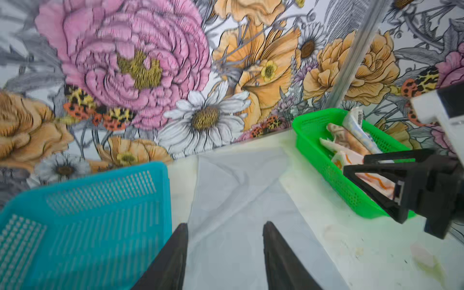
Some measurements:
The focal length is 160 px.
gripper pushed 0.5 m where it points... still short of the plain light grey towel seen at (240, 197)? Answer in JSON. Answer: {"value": false}
